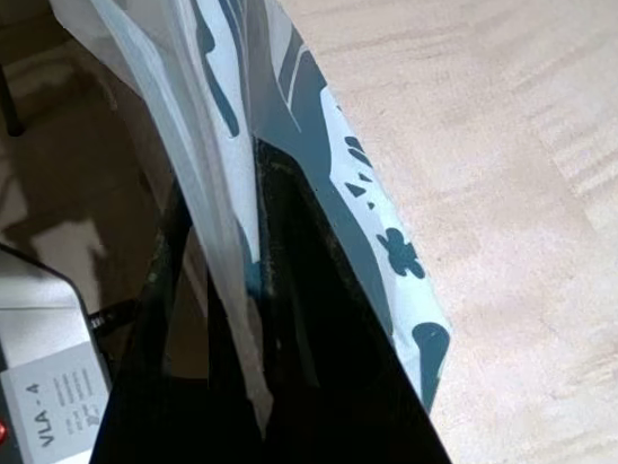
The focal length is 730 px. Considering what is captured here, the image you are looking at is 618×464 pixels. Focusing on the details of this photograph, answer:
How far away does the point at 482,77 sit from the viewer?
11.34 inches

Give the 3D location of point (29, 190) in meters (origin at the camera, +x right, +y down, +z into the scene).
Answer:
(-0.418, -0.062, 1.042)

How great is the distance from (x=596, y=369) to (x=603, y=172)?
2.82 inches

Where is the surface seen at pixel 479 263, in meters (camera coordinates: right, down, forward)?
(0.058, 0.010, 0.268)

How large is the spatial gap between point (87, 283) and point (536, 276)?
85.0 cm

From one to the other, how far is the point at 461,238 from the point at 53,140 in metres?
0.924

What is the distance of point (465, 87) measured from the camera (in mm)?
286

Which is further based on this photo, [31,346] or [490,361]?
[31,346]

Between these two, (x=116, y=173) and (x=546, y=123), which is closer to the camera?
(x=546, y=123)

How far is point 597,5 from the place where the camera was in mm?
304

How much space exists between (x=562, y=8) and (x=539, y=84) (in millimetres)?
36

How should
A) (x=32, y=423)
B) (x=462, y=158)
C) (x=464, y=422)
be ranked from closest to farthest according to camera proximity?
(x=464, y=422)
(x=462, y=158)
(x=32, y=423)

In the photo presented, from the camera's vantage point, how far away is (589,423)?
0.259 m

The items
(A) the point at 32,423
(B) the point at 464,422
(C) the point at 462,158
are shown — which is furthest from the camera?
(A) the point at 32,423

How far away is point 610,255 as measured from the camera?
27.7cm

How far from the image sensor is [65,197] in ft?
3.435

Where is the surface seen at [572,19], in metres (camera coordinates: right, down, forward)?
(0.102, -0.084, 0.301)

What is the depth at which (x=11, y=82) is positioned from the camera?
1084mm

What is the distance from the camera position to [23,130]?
3.485 ft

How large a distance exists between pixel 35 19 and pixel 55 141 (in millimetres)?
226

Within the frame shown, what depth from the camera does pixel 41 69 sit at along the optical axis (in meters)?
1.096

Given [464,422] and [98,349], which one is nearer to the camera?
[464,422]

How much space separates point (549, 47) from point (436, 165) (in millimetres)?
69
